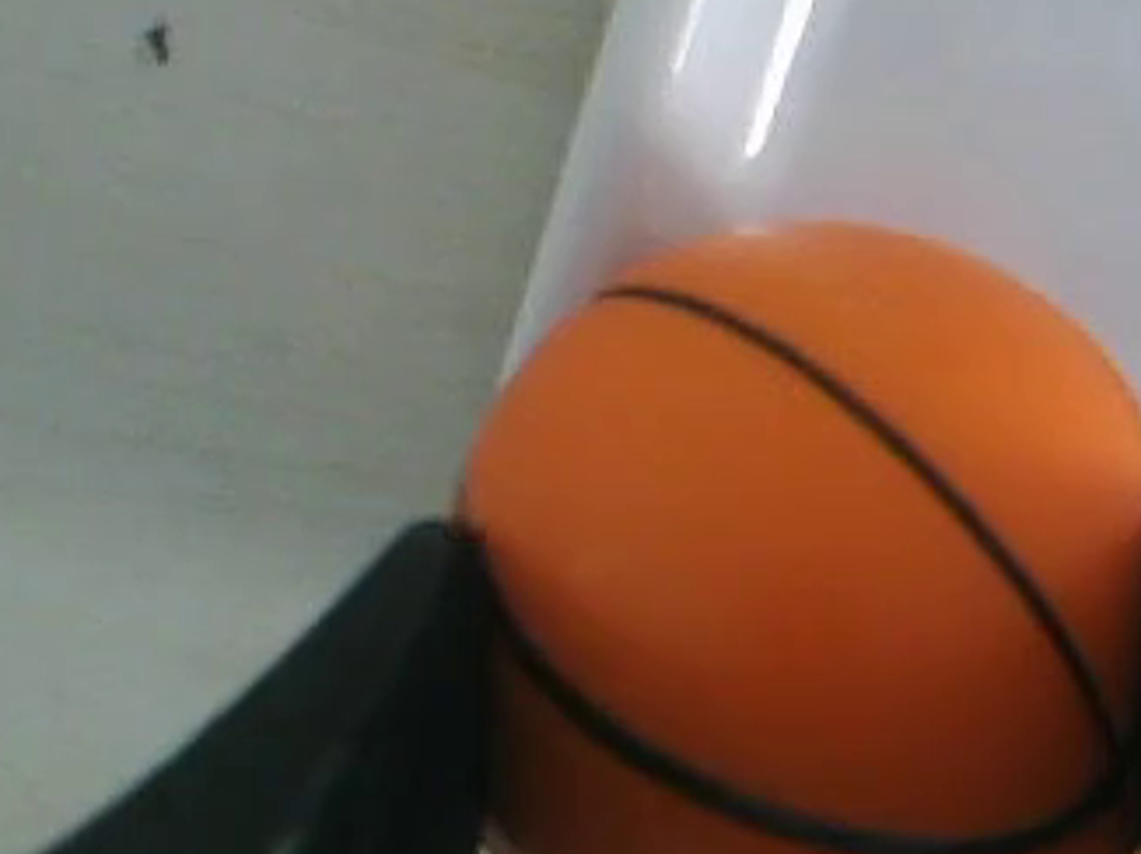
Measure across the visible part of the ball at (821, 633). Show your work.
Physical size: about 4.2 cm
Edge pixels: (498, 592), (1140, 675)
Apparent size = sqrt((1140 - 498)^2 + (675 - 592)^2) = 647 px
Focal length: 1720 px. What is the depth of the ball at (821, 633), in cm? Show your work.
Depth = focal length * physical size / apparent size = 1720 * 4.2 / 647 = 11.2 cm
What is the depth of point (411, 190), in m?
0.157
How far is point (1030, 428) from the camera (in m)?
0.111
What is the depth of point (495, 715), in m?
0.113
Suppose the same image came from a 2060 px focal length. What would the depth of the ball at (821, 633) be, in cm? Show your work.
Depth = focal length * physical size / apparent size = 2060 * 4.2 / 647 = 13.4 cm
